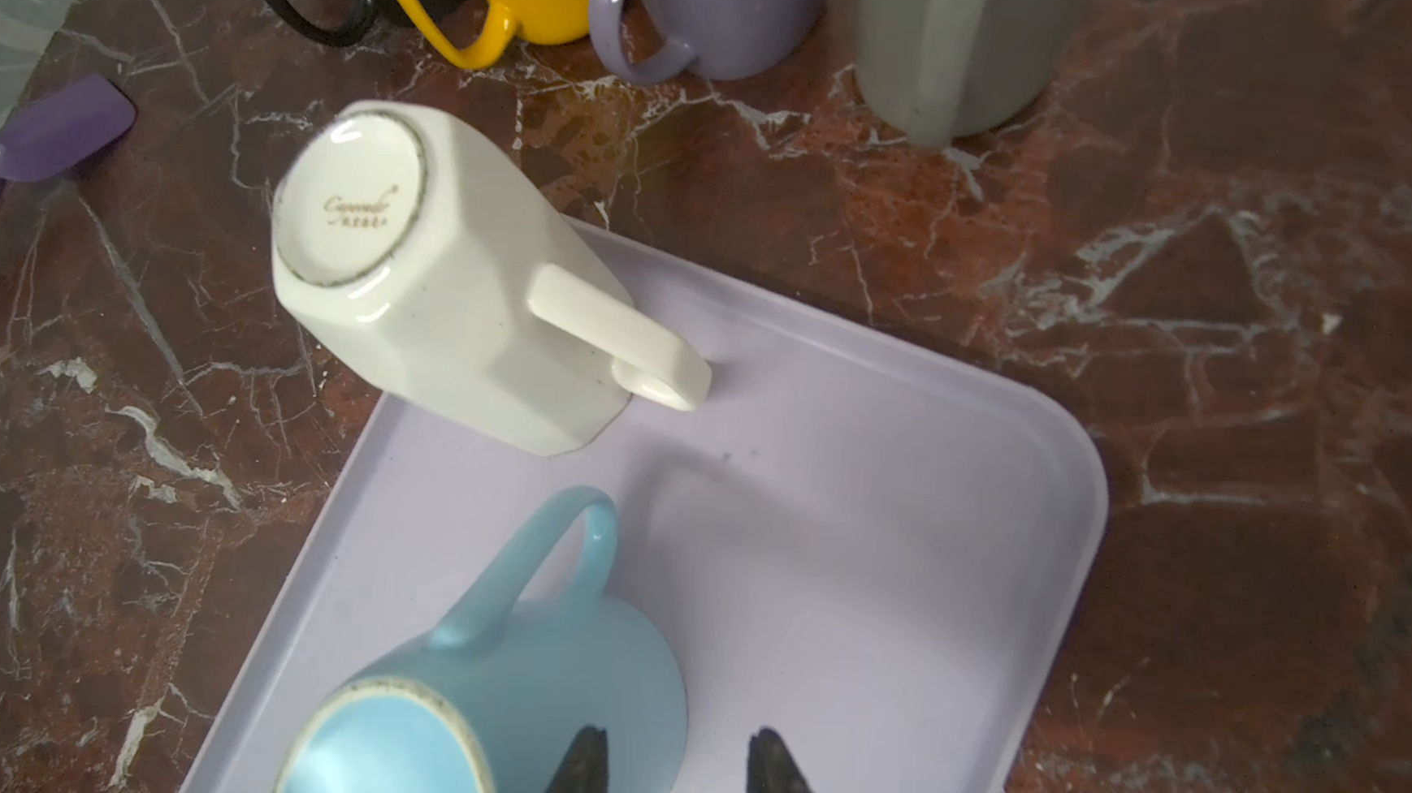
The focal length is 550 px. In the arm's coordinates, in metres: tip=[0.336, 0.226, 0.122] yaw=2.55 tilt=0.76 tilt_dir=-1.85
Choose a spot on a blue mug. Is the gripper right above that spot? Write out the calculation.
Blue mug: at (501, 708)
Spot straight below the gripper: (749, 666)
Gap right in the picture ≈ -0.041 m
Gap up in the picture ≈ 0.002 m
Picture right, in the arm's axes = (cos(yaw), sin(yaw)) = (cos(2.55), sin(2.55)) = (-0.830, 0.558)
Picture up, in the arm's axes = (-sin(yaw), cos(yaw)) = (-0.558, -0.830)
Move = gap right × picture right + gap up × picture up = -0.041 × (-0.830, 0.558) + 0.002 × (-0.558, -0.830) = (0.033, -0.025) m
Goal = tip + move = (0.336, 0.226) + (0.033, -0.025) = (0.369, 0.201) m
Distance to move = √(0.033² + (-0.025)²) = 0.041 m
Lined up (within 0.02 m)? 0.041 ≥ 0.02, so no
